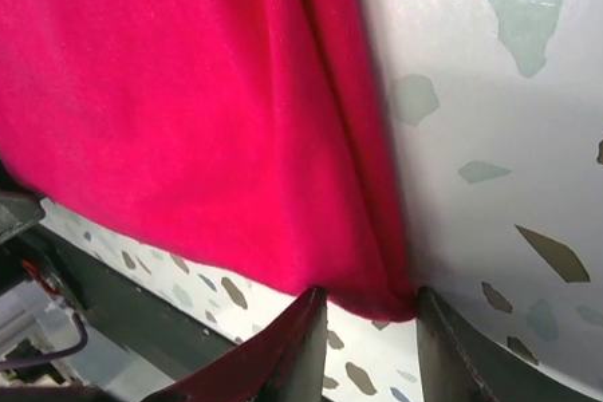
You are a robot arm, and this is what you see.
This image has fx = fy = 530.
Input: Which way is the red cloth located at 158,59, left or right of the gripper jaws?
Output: left
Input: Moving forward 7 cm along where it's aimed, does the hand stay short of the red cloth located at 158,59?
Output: nope
